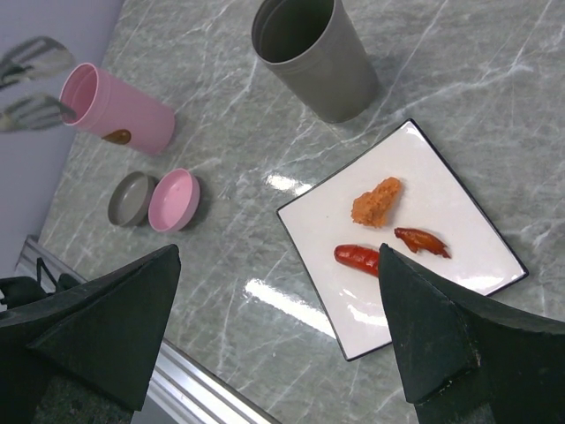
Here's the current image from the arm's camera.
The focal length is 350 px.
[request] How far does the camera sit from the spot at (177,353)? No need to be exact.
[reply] roughly 0.55 metres
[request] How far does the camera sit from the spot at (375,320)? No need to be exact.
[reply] roughly 0.40 metres
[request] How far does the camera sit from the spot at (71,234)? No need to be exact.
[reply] roughly 0.76 metres
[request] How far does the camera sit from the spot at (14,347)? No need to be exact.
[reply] roughly 0.06 metres
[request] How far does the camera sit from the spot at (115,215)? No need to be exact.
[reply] roughly 0.65 metres
